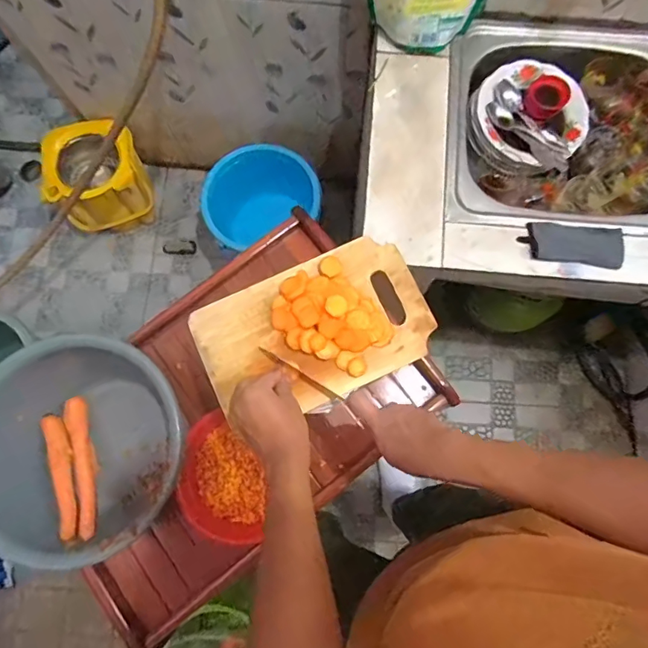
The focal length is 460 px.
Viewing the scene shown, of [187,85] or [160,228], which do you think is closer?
[187,85]

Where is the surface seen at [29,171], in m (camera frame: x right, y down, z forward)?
(-1.014, -0.524, 1.593)

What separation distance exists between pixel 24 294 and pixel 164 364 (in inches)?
35.37

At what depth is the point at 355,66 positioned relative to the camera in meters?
0.98

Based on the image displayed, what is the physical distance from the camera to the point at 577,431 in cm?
140.6

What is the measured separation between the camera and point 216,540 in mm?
716

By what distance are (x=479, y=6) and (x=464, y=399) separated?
999 millimetres

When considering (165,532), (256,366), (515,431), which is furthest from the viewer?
(515,431)

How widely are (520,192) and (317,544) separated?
0.71 m

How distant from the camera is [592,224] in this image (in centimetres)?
79.0

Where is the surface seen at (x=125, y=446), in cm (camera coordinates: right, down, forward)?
(-33.4, 20.6, 78.0)

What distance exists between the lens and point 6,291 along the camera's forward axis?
138.9 cm

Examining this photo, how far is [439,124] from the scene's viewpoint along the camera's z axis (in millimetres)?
788

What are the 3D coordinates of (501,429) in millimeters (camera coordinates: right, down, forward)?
(522, 312, 1366)

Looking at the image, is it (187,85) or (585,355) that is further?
(585,355)

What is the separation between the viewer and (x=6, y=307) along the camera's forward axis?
138.8 cm

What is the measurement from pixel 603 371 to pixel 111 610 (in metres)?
1.35

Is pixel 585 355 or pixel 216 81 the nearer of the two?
pixel 216 81

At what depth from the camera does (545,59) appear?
2.802ft

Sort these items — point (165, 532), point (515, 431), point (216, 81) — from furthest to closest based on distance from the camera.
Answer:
point (515, 431) → point (216, 81) → point (165, 532)

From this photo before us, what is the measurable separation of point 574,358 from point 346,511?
82.0 cm

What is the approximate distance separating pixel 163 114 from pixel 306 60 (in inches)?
19.76

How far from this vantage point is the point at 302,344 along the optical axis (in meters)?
0.59
